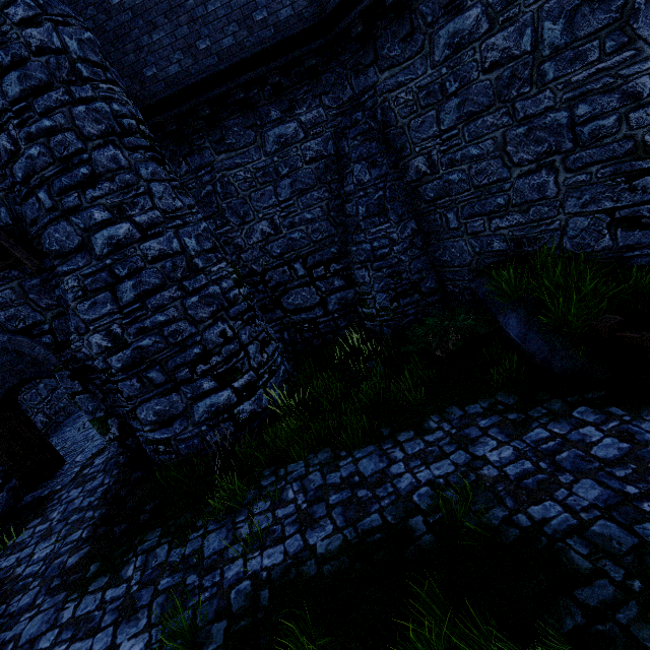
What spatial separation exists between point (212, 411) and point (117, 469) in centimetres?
316

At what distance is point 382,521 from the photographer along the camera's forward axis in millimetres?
4496

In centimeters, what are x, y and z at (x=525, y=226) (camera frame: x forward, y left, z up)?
(738, -455, 223)

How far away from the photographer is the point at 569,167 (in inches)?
251

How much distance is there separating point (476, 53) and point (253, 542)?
9746mm

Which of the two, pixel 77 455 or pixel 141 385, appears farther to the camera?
pixel 77 455

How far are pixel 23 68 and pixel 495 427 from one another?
10559 millimetres

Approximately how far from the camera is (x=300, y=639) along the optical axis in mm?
3410

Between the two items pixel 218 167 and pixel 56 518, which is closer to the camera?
pixel 56 518

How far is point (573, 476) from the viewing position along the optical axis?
4.05m

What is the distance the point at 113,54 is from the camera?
26.3 ft

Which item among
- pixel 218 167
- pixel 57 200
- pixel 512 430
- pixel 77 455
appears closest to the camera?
pixel 512 430

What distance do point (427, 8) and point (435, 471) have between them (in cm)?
888

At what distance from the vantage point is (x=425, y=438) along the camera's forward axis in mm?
5625

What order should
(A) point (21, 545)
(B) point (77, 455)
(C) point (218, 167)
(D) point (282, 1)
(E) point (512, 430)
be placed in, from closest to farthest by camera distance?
(E) point (512, 430), (A) point (21, 545), (D) point (282, 1), (C) point (218, 167), (B) point (77, 455)

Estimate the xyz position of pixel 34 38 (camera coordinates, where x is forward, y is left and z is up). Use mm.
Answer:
(5984, 5358, 5283)

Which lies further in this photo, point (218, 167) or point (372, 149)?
point (218, 167)

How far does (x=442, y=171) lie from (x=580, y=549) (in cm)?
769

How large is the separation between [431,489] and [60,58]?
32.8 feet

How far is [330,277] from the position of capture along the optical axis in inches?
410

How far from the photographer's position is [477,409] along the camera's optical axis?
19.0 feet

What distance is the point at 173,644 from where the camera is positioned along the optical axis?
4031mm

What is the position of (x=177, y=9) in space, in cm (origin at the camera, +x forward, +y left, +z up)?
(768, 349, 745)
